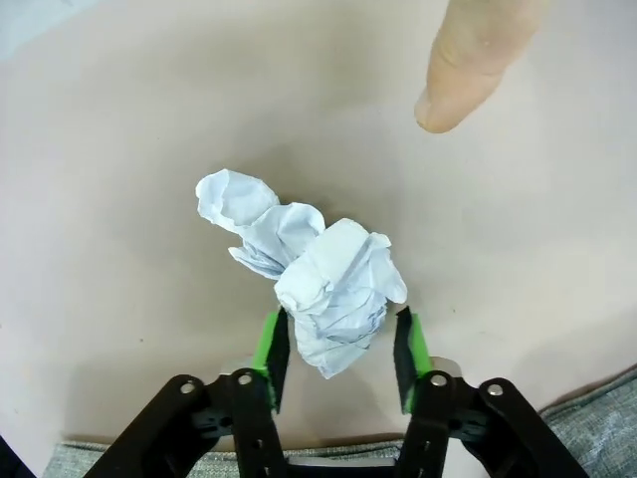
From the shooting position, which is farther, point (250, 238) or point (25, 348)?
point (25, 348)

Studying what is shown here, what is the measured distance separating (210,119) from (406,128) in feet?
0.252

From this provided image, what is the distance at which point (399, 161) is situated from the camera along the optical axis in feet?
0.456

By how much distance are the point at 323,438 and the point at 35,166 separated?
0.708 feet

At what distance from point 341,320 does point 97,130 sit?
128mm

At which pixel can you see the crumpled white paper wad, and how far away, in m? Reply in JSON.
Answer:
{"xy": [310, 270], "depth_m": 0.116}

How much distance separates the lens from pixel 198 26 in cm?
11.7

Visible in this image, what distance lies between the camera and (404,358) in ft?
0.402

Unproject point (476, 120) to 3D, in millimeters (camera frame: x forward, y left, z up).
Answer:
(133, -63, 50)

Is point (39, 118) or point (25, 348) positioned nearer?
point (39, 118)

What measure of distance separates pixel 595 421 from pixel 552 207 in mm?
157

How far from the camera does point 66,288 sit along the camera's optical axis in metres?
0.155

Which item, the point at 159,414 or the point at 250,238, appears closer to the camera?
the point at 159,414

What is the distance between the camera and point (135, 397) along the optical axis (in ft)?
0.595

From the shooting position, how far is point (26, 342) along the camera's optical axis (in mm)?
168

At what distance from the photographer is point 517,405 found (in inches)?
3.37

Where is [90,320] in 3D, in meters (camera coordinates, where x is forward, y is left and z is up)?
(0.162, 0.124, -0.041)

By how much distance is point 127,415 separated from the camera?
187mm
